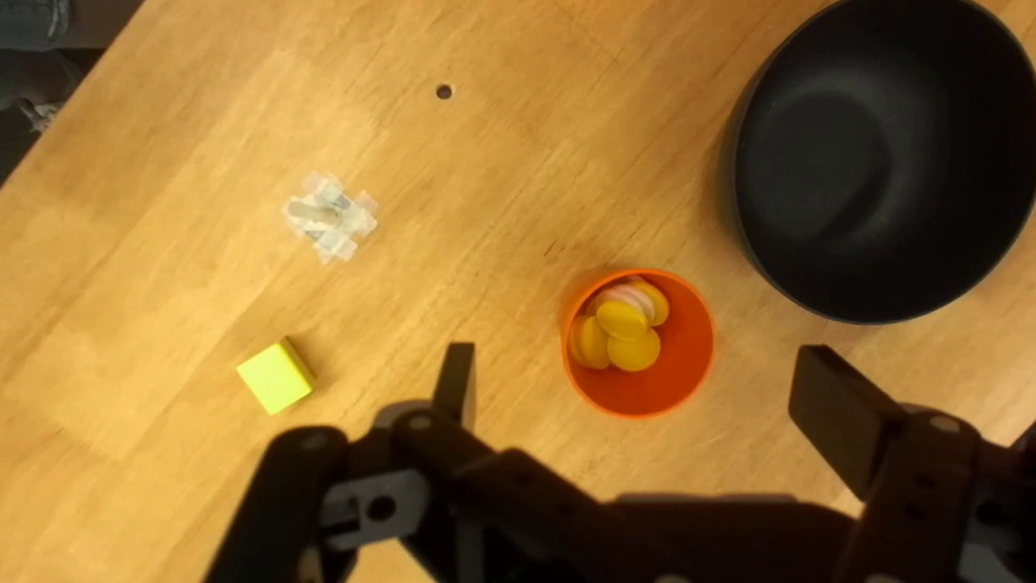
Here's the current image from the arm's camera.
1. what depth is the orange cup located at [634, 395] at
It's 31.5 cm away.
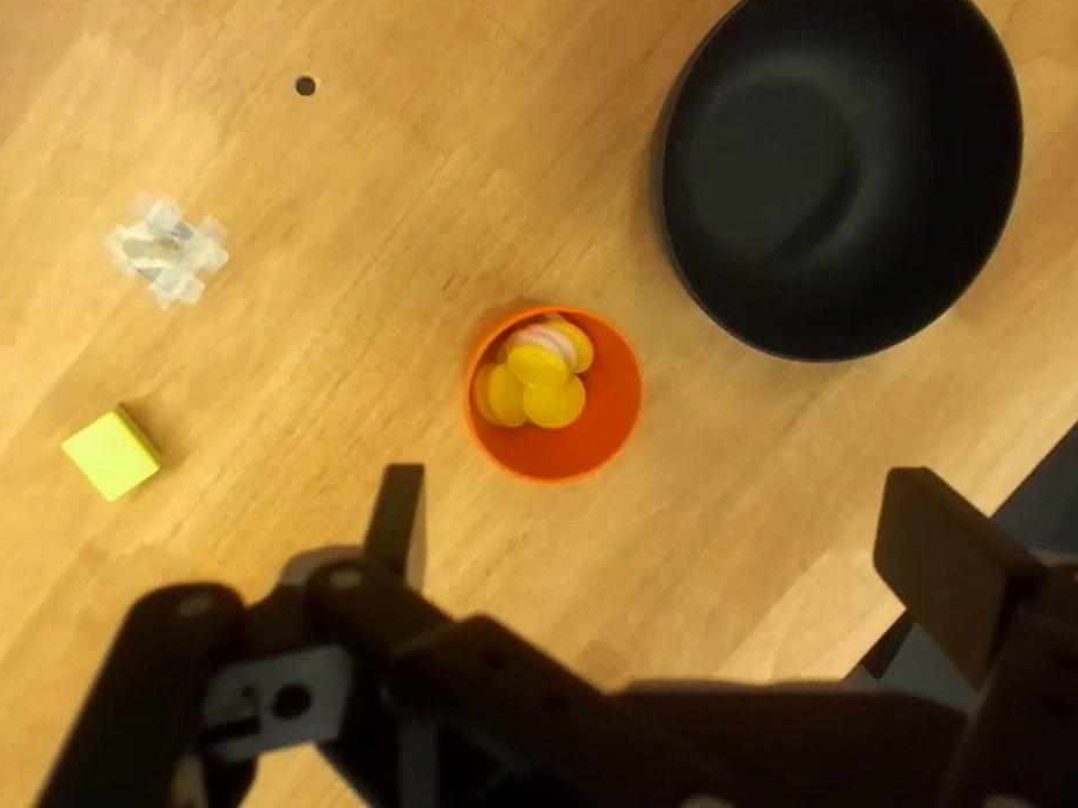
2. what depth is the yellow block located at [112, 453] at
It's 38.9 cm away.
